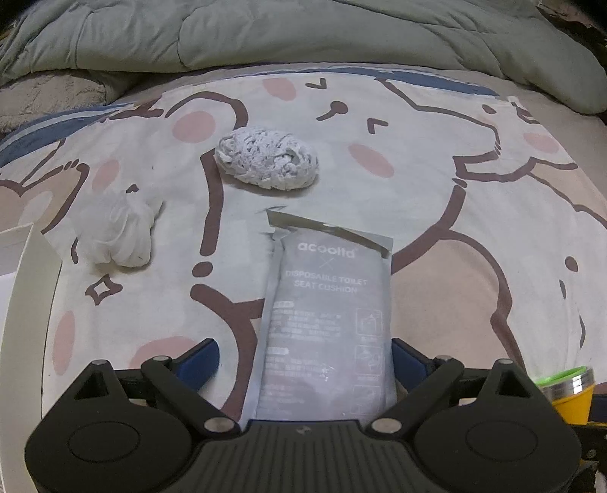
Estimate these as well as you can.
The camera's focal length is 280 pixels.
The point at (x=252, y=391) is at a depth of 138 mm.
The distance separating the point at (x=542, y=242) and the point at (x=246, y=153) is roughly 268 mm.
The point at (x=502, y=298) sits 163 mm from the camera.
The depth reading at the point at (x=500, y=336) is 149 mm.
